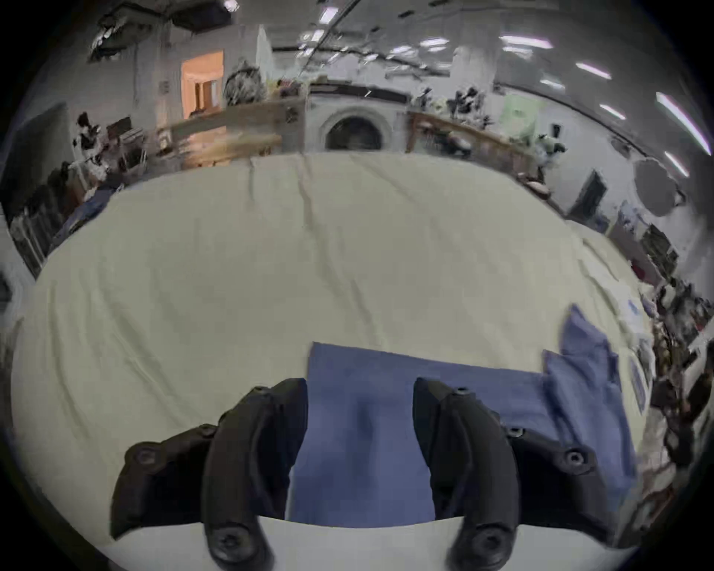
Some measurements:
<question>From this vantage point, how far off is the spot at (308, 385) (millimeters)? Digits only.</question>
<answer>154</answer>
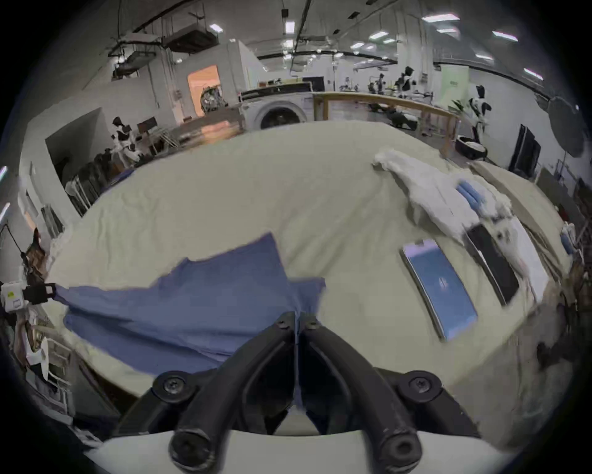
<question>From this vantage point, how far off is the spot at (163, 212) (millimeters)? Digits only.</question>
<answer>389</answer>
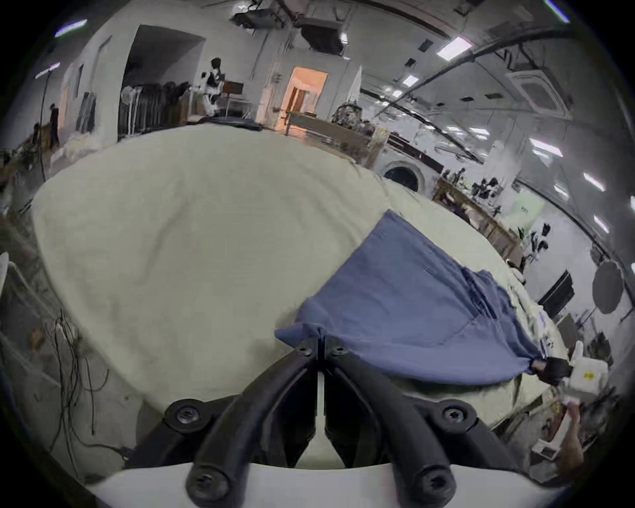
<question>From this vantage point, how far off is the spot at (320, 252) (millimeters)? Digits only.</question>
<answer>272</answer>
